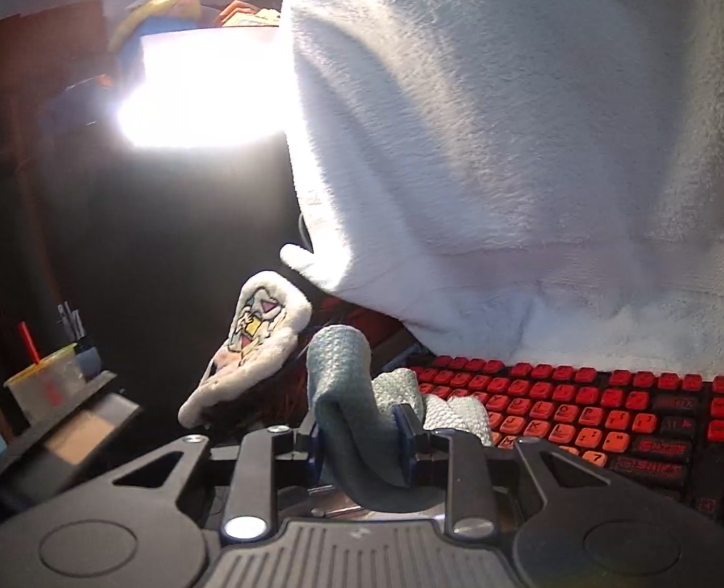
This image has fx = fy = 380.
is the surface at (345, 12) closer than 12 centimeters to the camera
Reply YES or NO.

NO.

In the actual world, the surface at (63, 134) is how far from the surface at (623, 112)?

Approx. 53.2 centimeters.

How much distance separates the camera from the surface at (419, 380)?

Approx. 33.1 centimeters.

Tell me if the surface at (623, 112) is nearer to the camera than 30 centimeters. Reply YES or NO.

YES.

Please report the distance between the lens and the surface at (611, 373).

Approx. 23.0 centimeters.

Depth check: which is nearer the camera, the surface at (63, 134) or the surface at (255, 474)?

The surface at (255, 474).

From the camera, how far is the surface at (426, 123)?

Approx. 28.5 centimeters.

